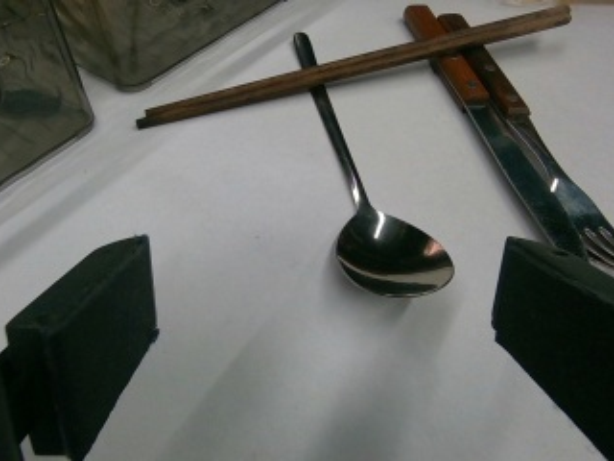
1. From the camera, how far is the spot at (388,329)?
I'd estimate 5.6 inches.
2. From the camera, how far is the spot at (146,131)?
I'd estimate 7.5 inches.
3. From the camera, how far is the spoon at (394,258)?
I'd estimate 5.4 inches.
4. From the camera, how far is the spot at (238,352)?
I'd estimate 5.2 inches.
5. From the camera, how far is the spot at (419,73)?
I'd estimate 9.3 inches.
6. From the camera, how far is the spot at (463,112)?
I'd estimate 8.5 inches.
